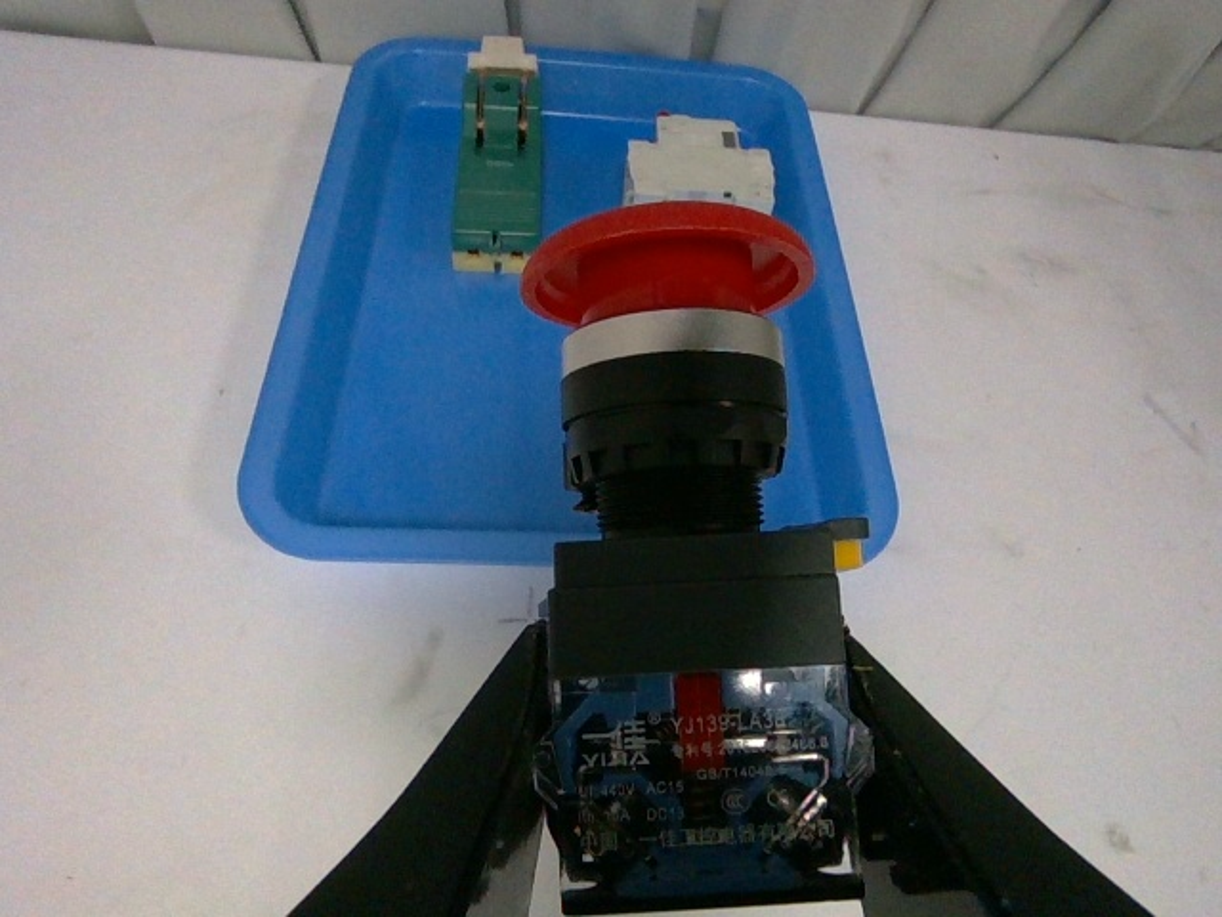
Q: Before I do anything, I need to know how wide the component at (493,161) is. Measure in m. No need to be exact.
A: 0.04m
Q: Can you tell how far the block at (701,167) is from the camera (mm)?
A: 392mm
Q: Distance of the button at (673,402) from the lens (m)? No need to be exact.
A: 0.08m
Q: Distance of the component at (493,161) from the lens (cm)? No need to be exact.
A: 39cm
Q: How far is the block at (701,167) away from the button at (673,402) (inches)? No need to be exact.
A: 14in
